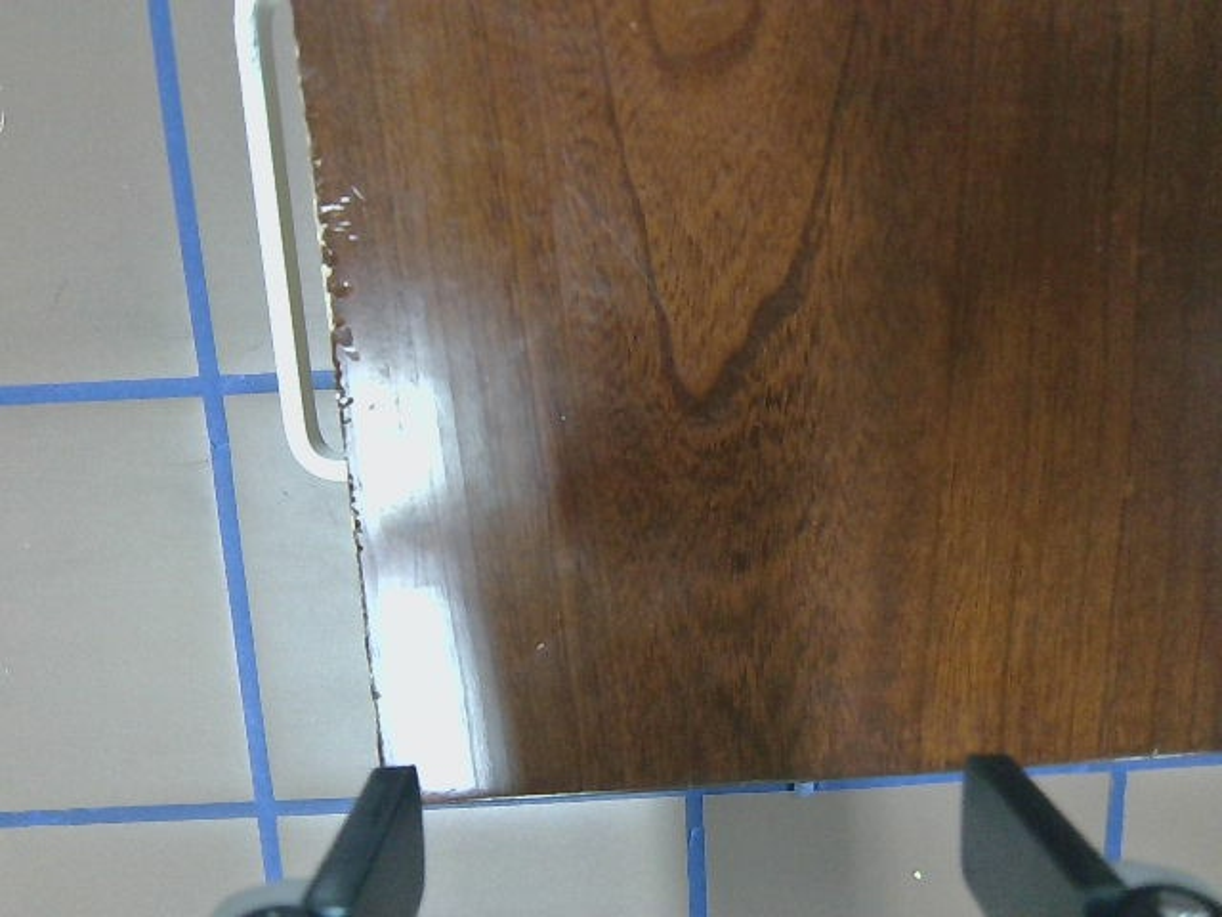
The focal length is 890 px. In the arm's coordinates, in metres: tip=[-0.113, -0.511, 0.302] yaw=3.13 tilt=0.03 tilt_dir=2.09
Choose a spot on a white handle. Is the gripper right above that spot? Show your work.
White handle: at (319, 459)
Spot straight below the gripper: (655, 612)
Error right in the image ~ -0.111 m
Error up in the image ~ 0.041 m
Image right, in the arm's axes = (cos(yaw), sin(yaw)) = (cos(3.13), sin(3.13)) = (-1.000, 0.012)
Image up, in the arm's axes = (-sin(yaw), cos(yaw)) = (-0.012, -1.000)
Move = error right * image right + error up * image up = -0.111 * (-1.000, 0.012) + 0.041 * (-0.012, -1.000) = (0.111, -0.042) m
New position = tip + move = (-0.113, -0.511) + (0.111, -0.042) = (-0.002, -0.553) m
Distance to move = sqrt(0.111**2 + (-0.042)**2) = 0.119 m
Lined up (within 0.02 m)? 0.119 >= 0.02, so no
